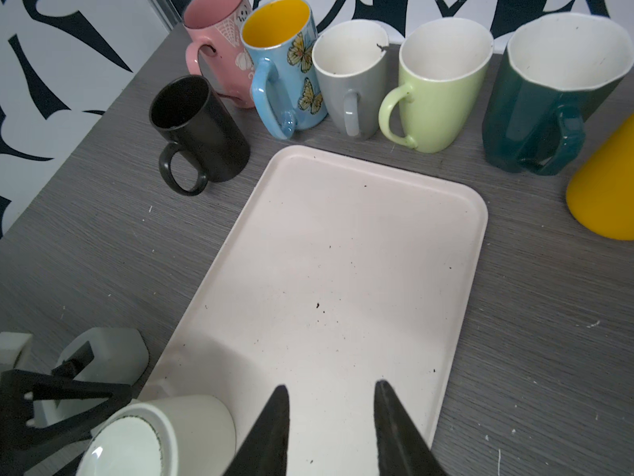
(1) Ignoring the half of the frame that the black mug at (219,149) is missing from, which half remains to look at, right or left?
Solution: Left.
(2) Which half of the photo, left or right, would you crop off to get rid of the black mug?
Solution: Left.
